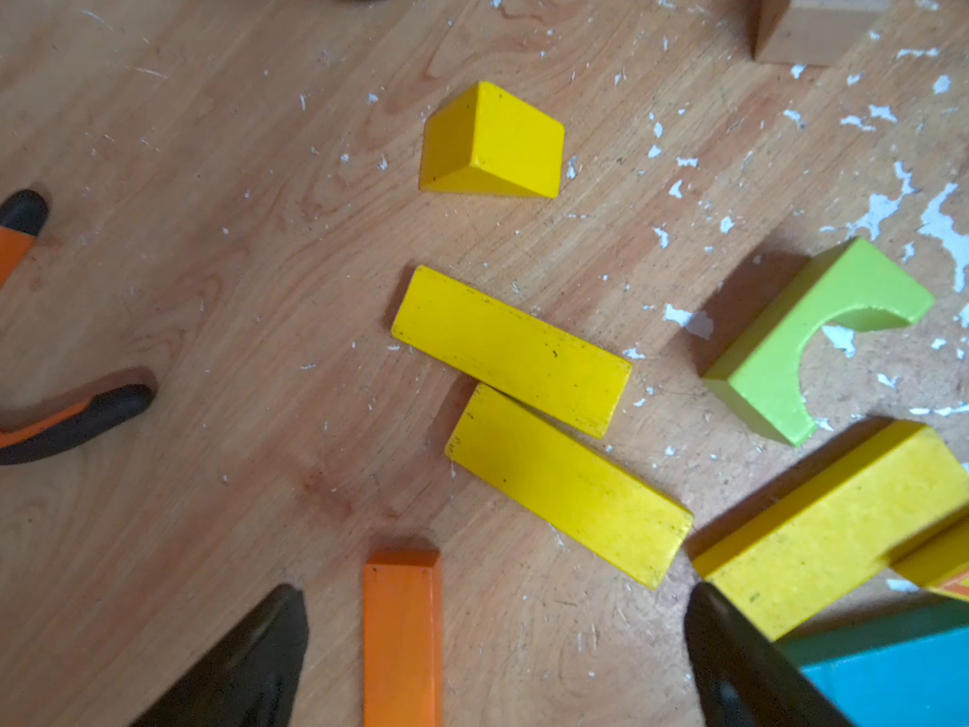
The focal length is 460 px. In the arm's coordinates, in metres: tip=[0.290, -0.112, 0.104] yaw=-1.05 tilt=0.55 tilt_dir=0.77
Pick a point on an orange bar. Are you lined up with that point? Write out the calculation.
Orange bar: at (403, 658)
Spot straight below the gripper: (521, 505)
Gap right in the picture ~ -0.046 m
Gap up in the picture ~ -0.056 m
Picture right, in the arm's axes = (cos(yaw), sin(yaw)) = (cos(-1.05), sin(-1.05)) = (0.498, -0.867)
Picture up, in the arm's axes = (-sin(yaw), cos(yaw)) = (0.867, 0.498)
Move = gap right * picture right + gap up * picture up = -0.046 * (0.498, -0.867) + (-0.056) * (0.867, 0.498) = (-0.071, 0.012) m
New position = tip + move = (0.290, -0.112) + (-0.071, 0.012) = (0.219, -0.100) m
Distance to move = sqrt((-0.071)**2 + 0.012**2) = 0.072 m
Lined up (within 0.02 m)? 0.072 >= 0.02, so no
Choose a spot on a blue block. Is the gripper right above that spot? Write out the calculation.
Blue block: at (912, 674)
Spot straight below the gripper: (521, 505)
Gap right in the picture ~ 0.129 m
Gap up in the picture ~ -0.048 m
Picture right, in the arm's axes = (cos(yaw), sin(yaw)) = (cos(-1.05), sin(-1.05)) = (0.498, -0.867)
Picture up, in the arm's axes = (-sin(yaw), cos(yaw)) = (0.867, 0.498)
Move = gap right * picture right + gap up * picture up = 0.129 * (0.498, -0.867) + (-0.048) * (0.867, 0.498) = (0.023, -0.136) m
New position = tip + move = (0.290, -0.112) + (0.023, -0.136) = (0.313, -0.248) m
Distance to move = sqrt(0.023**2 + (-0.136)**2) = 0.138 m
Lined up (within 0.02 m)? 0.138 >= 0.02, so no
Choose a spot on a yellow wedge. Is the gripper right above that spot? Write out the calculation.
Yellow wedge: at (493, 140)
Spot straight below the gripper: (521, 505)
Gap right in the picture ~ -0.009 m
Gap up in the picture ~ 0.125 m
Picture right, in the arm's axes = (cos(yaw), sin(yaw)) = (cos(-1.05), sin(-1.05)) = (0.498, -0.867)
Picture up, in the arm's axes = (-sin(yaw), cos(yaw)) = (0.867, 0.498)
Move = gap right * picture right + gap up * picture up = -0.009 * (0.498, -0.867) + 0.125 * (0.867, 0.498) = (0.104, 0.070) m
New position = tip + move = (0.290, -0.112) + (0.104, 0.070) = (0.394, -0.042) m
Distance to move = sqrt(0.104**2 + 0.070**2) = 0.125 m
Lined up (within 0.02 m)? 0.125 >= 0.02, so no
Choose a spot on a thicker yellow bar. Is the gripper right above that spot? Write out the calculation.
Thicker yellow bar: at (834, 524)
Spot straight below the gripper: (521, 505)
Gap right in the picture ~ 0.107 m
Gap up in the picture ~ -0.001 m
Picture right, in the arm's axes = (cos(yaw), sin(yaw)) = (cos(-1.05), sin(-1.05)) = (0.498, -0.867)
Picture up, in the arm's axes = (-sin(yaw), cos(yaw)) = (0.867, 0.498)
Move = gap right * picture right + gap up * picture up = 0.107 * (0.498, -0.867) + (-0.001) * (0.867, 0.498) = (0.052, -0.093) m
New position = tip + move = (0.290, -0.112) + (0.052, -0.093) = (0.342, -0.205) m
Distance to move = sqrt(0.052**2 + (-0.093)**2) = 0.107 m
Lined up (within 0.02 m)? 0.107 >= 0.02, so no
